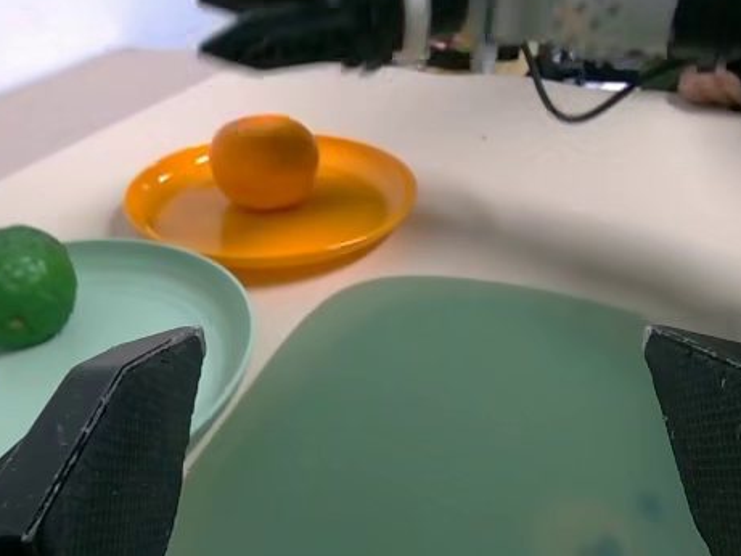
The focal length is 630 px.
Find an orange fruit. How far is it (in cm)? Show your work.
Location: (266, 158)
Opposite edges: (209, 163), (319, 163)
Size in the image = 319 − 209 = 110 px
Physical size ≈ 7.2 cm
Distance from the camera = focal length × physical size / size in the image = 630 × 7.2 / 110 = 41.2 cm
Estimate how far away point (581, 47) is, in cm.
31.8
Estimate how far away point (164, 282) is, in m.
0.353
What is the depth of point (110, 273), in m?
0.361
